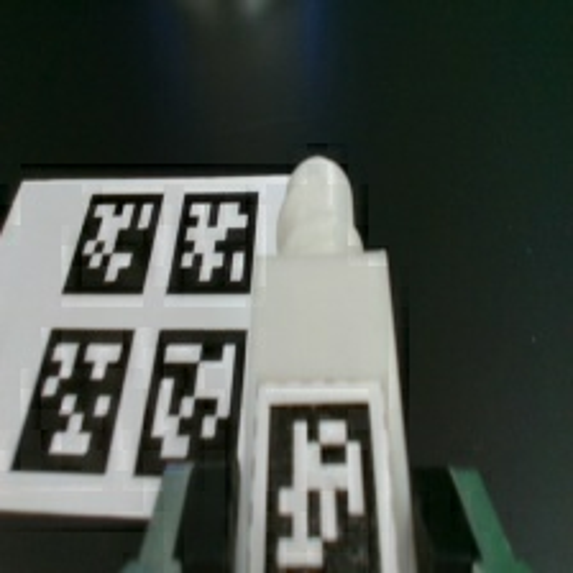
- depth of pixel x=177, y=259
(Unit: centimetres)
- 23.7cm
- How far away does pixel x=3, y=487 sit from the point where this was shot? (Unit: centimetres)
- 18.9cm
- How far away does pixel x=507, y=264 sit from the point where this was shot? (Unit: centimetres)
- 22.0cm
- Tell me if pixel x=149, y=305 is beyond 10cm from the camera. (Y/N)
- Y
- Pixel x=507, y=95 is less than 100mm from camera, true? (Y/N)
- N
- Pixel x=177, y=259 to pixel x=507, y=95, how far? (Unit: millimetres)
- 226mm
